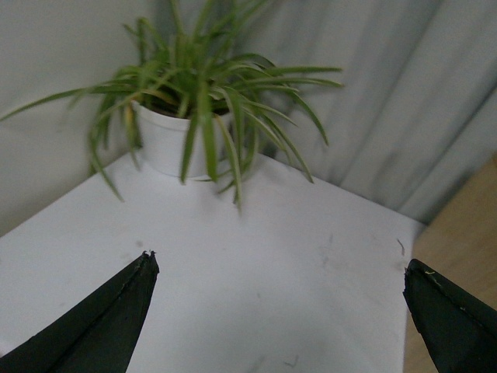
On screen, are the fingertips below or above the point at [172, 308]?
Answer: above
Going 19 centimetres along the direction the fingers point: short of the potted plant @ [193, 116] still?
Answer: yes
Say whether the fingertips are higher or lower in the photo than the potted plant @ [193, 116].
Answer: lower
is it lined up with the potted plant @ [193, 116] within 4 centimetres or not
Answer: no
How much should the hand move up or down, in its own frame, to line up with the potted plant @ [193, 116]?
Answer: 4.9 centimetres down
